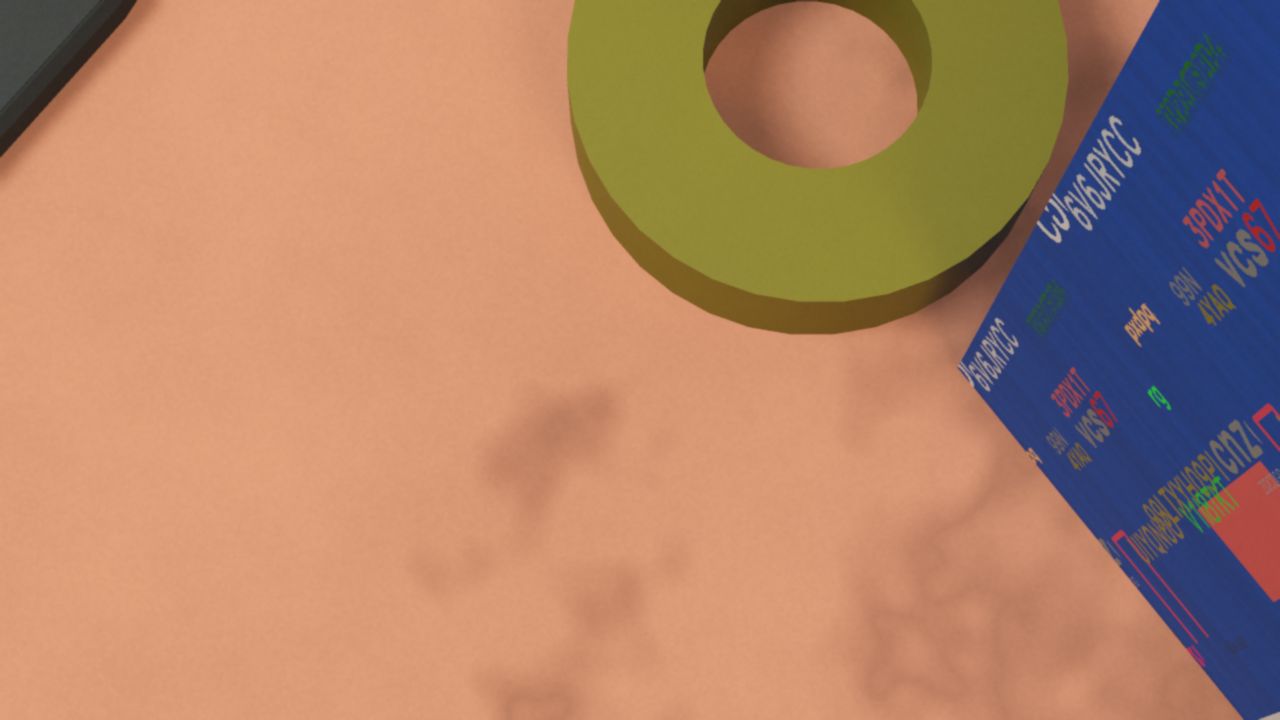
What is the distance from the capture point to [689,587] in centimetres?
35.0

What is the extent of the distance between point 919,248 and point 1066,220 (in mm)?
67

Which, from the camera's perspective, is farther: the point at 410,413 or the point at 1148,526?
the point at 410,413

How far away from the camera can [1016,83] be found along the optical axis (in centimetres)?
34.7

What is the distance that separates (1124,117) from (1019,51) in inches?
4.26

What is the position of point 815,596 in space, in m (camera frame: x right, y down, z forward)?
(0.025, 0.033, 0.350)

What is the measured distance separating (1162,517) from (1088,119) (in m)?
0.074

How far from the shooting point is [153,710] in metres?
0.347

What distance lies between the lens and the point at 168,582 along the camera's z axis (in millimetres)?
351

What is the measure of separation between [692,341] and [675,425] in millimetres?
13

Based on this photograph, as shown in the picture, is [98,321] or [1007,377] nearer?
[1007,377]

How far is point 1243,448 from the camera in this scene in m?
0.274

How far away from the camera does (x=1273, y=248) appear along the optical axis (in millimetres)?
231

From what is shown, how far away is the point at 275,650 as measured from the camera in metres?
0.348

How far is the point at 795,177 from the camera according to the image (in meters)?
0.344

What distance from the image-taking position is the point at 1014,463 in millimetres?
354

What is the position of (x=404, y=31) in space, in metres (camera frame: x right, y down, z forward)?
(-0.035, -0.049, 0.369)

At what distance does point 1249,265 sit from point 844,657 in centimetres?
12.4

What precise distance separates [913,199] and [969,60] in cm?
2.2

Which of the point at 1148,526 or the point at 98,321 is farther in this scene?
the point at 98,321

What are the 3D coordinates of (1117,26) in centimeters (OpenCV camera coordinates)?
(7.1, -4.9, 36.9)
